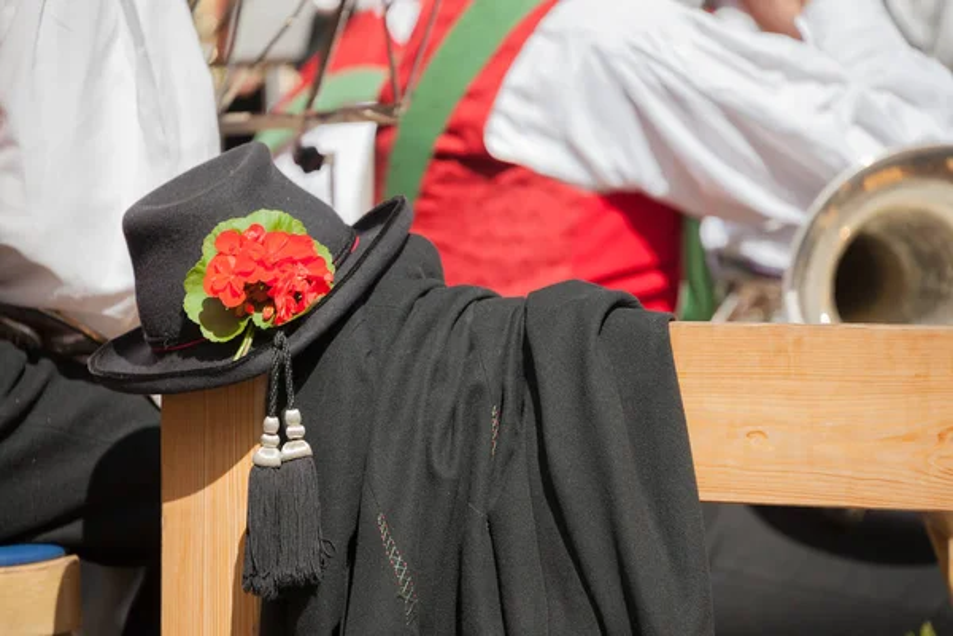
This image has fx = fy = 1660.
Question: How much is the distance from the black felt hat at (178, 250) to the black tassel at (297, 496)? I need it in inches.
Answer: roughly 9.3 in

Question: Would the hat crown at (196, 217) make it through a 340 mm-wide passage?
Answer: Yes

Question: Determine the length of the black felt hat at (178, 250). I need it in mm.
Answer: It's about 298 mm long.

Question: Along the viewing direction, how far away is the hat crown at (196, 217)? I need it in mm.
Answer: That's 1391 mm.

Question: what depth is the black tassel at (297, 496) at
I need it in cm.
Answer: 132.8 cm, roughly.

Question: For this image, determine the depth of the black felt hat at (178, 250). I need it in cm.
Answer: Looks like 139.6 cm.

